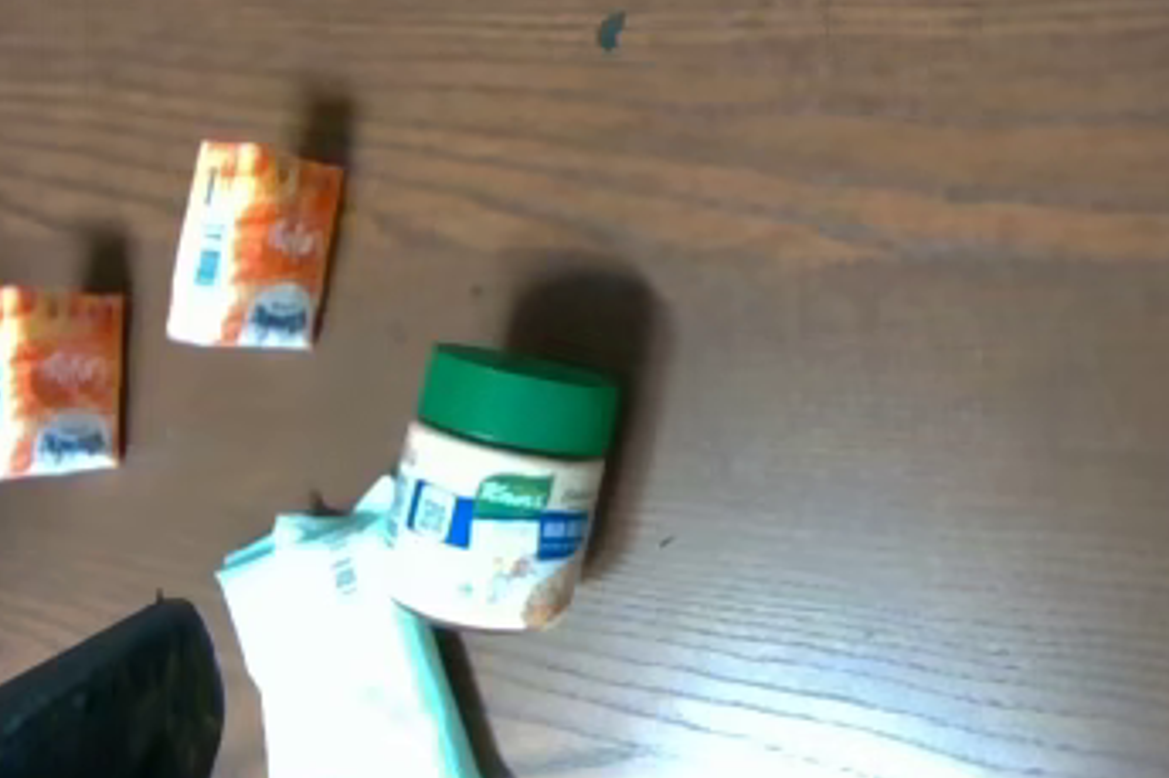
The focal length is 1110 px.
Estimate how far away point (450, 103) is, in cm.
43.6
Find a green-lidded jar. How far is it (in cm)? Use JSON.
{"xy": [511, 433], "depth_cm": 34.9}
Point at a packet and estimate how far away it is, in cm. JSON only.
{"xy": [256, 246], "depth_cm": 40.5}
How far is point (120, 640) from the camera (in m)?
0.084
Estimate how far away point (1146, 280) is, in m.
0.358
